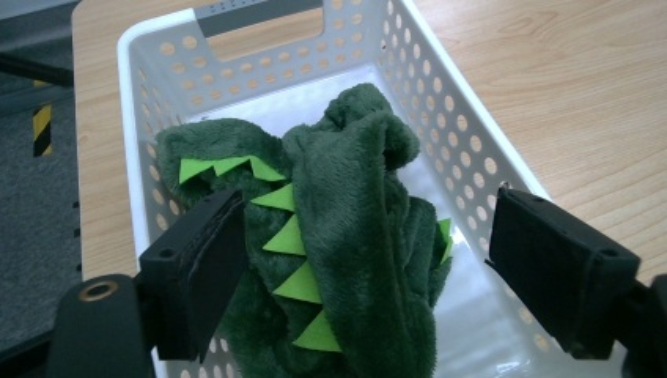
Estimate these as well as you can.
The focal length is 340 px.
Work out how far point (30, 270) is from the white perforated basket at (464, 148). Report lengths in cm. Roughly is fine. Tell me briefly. Looks like 106 cm.
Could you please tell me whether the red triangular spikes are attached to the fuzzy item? Yes, but they're bright green, not red.
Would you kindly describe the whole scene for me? A white plastic basket with round holes sits on a light wood-patterned table. Inside it lies a dark green, fuzzy item with a row of bright green triangles. Black gripper fingers reach in from both sides, and a grey floor shows at the left.
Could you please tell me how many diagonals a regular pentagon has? A regular pentagon has five diagonals.
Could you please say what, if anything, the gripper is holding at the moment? Nothing; its fingers are apart.
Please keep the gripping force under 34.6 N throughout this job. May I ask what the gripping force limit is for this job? 34.6 N
